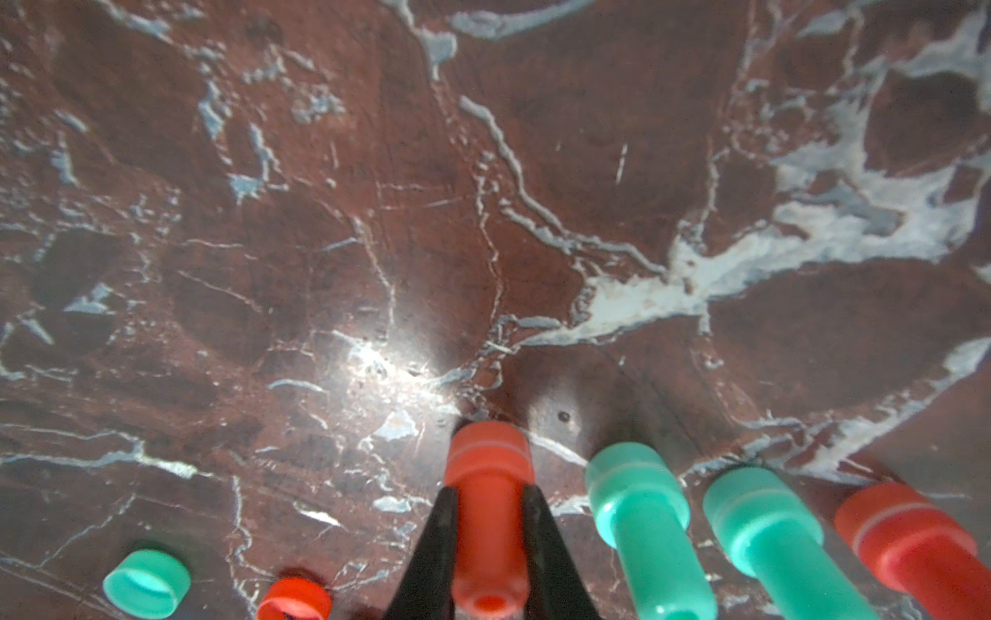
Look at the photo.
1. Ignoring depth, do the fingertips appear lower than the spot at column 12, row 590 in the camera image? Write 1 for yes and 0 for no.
0.
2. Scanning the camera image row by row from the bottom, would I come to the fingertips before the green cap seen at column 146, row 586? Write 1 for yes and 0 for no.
0.
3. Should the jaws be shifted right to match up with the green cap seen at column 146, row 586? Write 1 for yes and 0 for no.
0
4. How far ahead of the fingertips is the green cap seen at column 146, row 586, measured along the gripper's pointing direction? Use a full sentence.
The green cap seen at column 146, row 586 lies ahead of the gripper tips, along the gripper axis, by 0.011 meters.
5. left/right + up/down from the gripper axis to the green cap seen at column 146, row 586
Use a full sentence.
Aligning the claw with the green cap seen at column 146, row 586 in the gripper's own frame takes 0.132 meters left and 0.062 meters down.
